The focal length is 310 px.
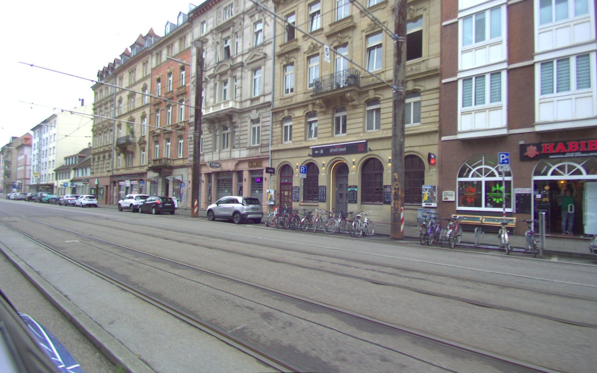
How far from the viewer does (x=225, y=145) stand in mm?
26793

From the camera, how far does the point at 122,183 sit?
135ft

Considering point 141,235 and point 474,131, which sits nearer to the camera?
point 141,235

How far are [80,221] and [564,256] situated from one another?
21.3 meters

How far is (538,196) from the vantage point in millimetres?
12501

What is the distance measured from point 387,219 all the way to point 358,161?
363 centimetres

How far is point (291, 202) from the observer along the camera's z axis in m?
21.7

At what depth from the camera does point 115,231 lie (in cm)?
1217

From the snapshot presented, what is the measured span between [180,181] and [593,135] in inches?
1163

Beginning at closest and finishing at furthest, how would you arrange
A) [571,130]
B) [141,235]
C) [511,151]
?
[141,235]
[571,130]
[511,151]

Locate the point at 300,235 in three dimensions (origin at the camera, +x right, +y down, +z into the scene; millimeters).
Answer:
(277, 1995, 12642)

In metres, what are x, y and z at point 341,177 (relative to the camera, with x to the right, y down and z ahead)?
(3.00, -0.45, 19.65)

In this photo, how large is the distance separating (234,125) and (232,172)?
3662 millimetres

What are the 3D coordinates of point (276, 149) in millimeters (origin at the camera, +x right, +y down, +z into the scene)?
(-1243, -2526, 22184)

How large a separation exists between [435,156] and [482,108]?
2.81 metres

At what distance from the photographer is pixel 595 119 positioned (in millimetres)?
11112

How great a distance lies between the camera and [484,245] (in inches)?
426

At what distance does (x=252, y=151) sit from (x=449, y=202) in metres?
14.6

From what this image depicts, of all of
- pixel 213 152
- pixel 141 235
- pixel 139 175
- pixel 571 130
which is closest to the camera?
pixel 141 235

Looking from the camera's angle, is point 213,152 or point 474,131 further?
point 213,152

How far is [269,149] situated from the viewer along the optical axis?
22.7 metres

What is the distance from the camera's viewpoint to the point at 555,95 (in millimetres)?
11911

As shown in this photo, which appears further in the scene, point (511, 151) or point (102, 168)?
point (102, 168)
